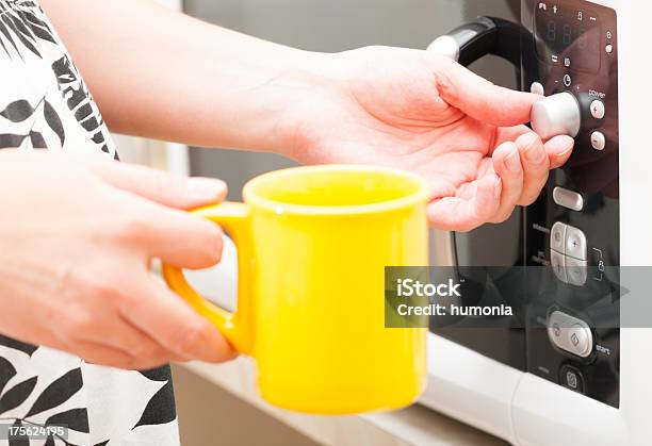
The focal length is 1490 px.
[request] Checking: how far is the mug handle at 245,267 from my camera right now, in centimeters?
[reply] Roughly 66.1 centimeters from the viewpoint.
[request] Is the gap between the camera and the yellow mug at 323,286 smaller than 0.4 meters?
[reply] No
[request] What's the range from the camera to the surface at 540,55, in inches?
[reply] Roughly 33.5 inches from the viewpoint.
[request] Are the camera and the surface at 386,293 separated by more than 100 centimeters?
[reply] No
